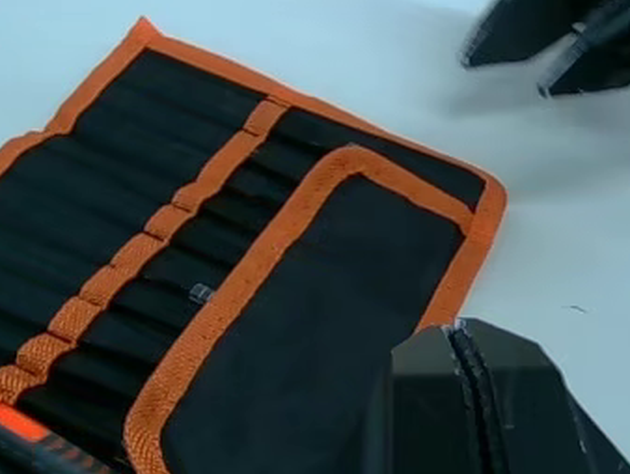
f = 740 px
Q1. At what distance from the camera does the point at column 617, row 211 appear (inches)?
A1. about 10.1 in

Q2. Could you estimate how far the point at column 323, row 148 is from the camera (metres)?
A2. about 0.270 m

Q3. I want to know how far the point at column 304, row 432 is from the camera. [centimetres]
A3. about 19.2 cm

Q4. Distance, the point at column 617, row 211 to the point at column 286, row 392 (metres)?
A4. about 0.140 m

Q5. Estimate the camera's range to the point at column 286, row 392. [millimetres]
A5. about 200 mm

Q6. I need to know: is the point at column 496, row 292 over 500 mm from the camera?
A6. no

